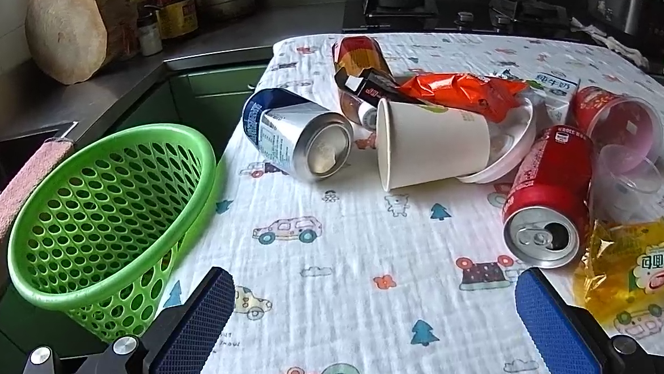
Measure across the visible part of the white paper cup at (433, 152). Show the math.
True size ≈ 5.9 cm
Edge pixels: (433, 105), (433, 180)
Size in the image = 180 − 105 = 75 px
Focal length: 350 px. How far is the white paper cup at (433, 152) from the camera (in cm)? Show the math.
Depth = focal length × true size ÷ size in the image = 350 × 5.9 ÷ 75 = 27.5 cm
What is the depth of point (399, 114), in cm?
25.8
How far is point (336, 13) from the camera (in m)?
0.954
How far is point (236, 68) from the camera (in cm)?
73.9
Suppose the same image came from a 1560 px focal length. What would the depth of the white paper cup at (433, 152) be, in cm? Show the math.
Depth = focal length × true size ÷ size in the image = 1560 × 5.9 ÷ 75 = 122.7 cm
